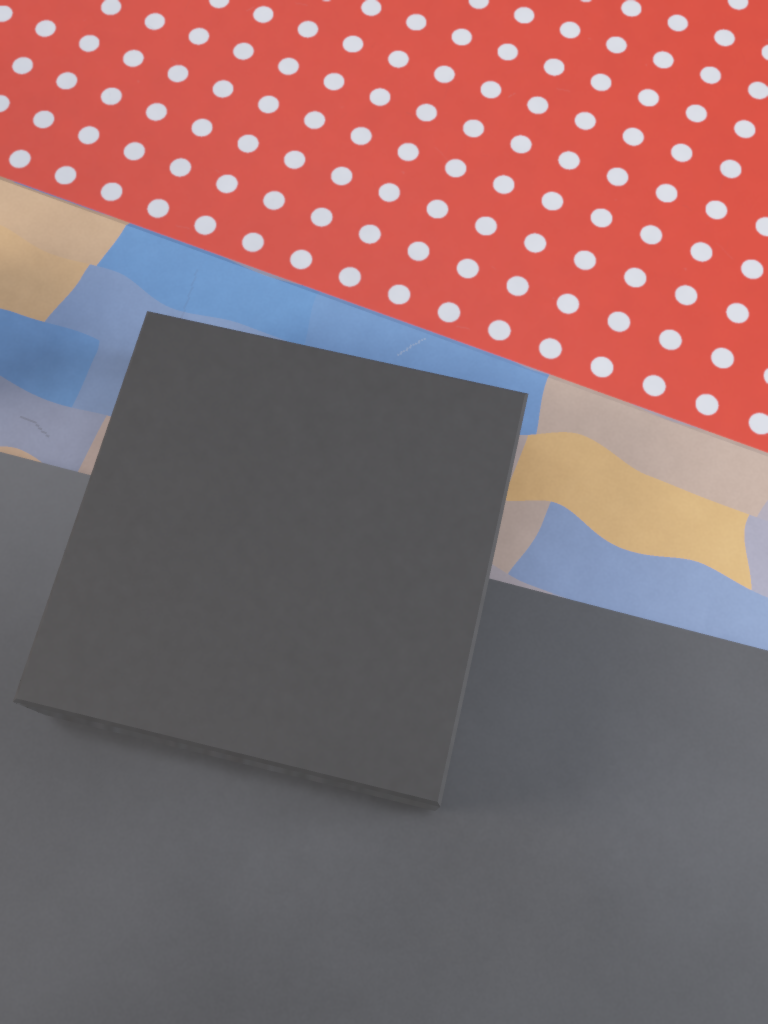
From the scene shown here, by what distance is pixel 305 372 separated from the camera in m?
0.242

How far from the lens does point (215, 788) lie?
0.776ft

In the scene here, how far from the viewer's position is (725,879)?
9.09 inches

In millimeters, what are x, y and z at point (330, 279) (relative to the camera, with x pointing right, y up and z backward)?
(-58, 253, -1147)

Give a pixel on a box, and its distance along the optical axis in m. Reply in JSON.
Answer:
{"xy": [281, 560], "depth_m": 0.228}

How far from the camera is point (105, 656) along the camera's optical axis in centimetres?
22.2

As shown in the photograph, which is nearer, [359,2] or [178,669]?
[178,669]

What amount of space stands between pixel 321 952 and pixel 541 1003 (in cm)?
4.8

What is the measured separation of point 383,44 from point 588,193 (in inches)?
12.10

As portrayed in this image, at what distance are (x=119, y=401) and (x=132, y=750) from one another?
0.079 meters

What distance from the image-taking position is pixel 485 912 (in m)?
0.229

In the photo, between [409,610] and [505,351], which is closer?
[409,610]

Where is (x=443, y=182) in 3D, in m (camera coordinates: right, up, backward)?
(0.067, 0.370, -1.185)

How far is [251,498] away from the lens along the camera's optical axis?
0.232 metres

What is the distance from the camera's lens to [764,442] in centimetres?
109.0

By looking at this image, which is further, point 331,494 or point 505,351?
point 505,351

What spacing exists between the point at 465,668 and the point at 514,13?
48.02 inches

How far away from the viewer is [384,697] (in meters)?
0.219
